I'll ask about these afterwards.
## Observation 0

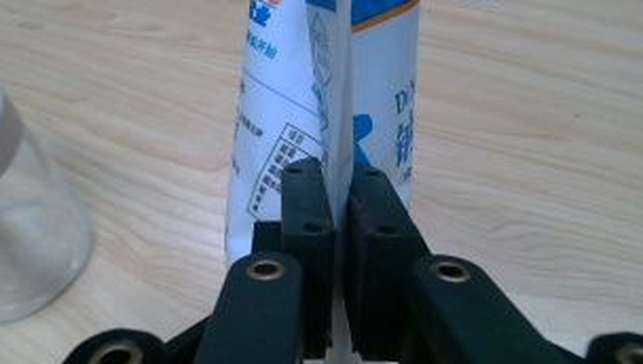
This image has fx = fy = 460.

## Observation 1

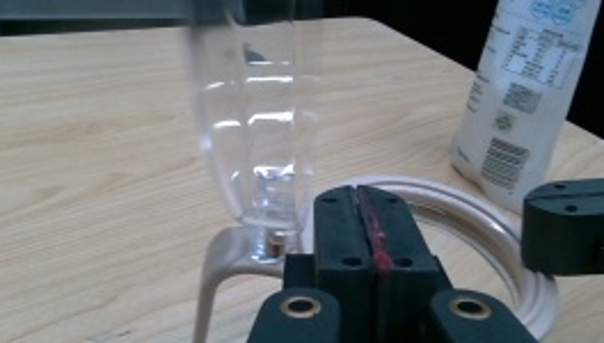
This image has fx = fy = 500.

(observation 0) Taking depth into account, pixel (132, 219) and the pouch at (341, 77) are 0.194 m apart.
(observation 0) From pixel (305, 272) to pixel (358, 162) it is 0.043 m.
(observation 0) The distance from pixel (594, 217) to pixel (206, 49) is 0.270 m.
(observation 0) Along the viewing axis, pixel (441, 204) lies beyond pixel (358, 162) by 0.132 m.
